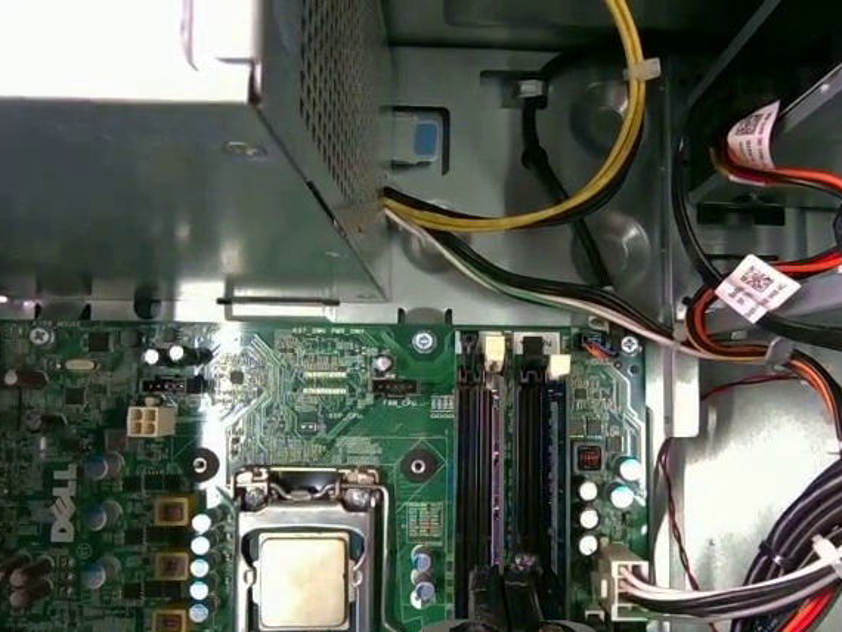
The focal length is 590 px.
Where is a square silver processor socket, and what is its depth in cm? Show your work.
Pixel: (302, 584)
Edges: (302, 532), (302, 631)
Apparent span = 631 - 532 = 99 px
Physical span ~ 3.3 cm
Distance = focal length * physical span / apparent span = 590 * 3.3 / 99 = 19.7 cm
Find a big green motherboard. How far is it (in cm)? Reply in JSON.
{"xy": [229, 498], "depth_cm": 20.0}
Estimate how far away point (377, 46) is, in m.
0.178
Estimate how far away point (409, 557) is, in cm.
20.3
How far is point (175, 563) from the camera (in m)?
0.193
